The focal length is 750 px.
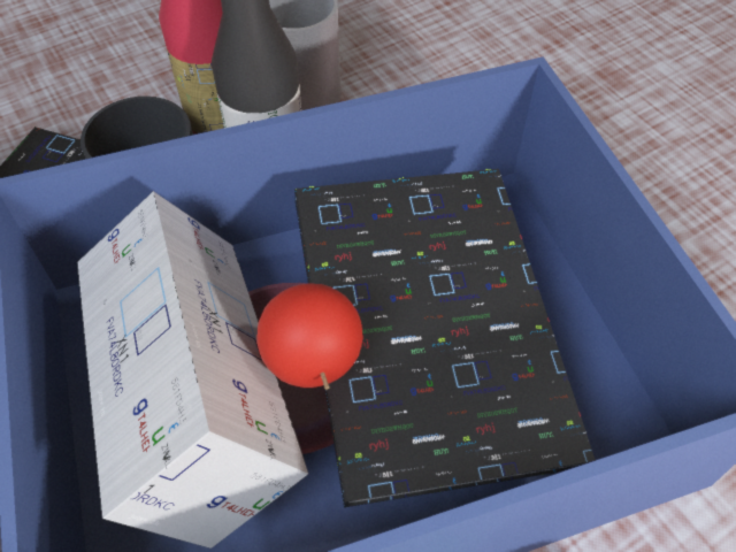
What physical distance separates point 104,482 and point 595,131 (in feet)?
1.24

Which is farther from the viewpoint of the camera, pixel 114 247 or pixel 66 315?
pixel 66 315

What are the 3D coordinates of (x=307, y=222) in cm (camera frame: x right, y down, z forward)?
(-4.2, -3.7, 51.8)

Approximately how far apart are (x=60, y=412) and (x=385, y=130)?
29.9 centimetres

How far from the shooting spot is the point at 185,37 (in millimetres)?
542

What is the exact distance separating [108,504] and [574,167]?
14.92 inches

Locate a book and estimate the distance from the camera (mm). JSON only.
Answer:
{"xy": [438, 338], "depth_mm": 480}

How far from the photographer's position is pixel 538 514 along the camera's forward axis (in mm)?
398

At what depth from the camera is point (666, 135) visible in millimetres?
680

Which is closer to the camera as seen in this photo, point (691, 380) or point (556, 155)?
point (691, 380)

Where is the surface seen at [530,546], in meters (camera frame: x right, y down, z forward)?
(0.099, 0.166, 0.458)

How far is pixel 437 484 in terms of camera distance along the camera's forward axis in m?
0.43

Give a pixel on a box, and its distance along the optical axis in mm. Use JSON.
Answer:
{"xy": [179, 381], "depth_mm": 382}

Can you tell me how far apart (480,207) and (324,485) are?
22.0cm

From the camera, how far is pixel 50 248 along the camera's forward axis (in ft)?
1.78

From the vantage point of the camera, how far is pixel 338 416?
449 millimetres

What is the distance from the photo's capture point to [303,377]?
424 mm

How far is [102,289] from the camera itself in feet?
1.54

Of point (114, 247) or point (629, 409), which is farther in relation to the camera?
point (629, 409)
